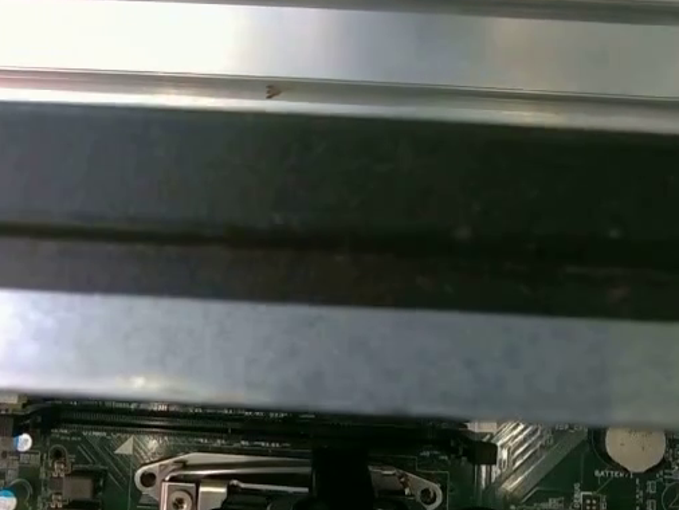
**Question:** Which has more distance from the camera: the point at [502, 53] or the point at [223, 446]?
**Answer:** point at [502, 53]

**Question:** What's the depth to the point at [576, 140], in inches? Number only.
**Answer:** 1.3

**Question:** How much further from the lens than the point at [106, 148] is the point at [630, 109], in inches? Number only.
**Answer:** 7.5

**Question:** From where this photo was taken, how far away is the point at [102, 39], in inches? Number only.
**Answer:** 8.4

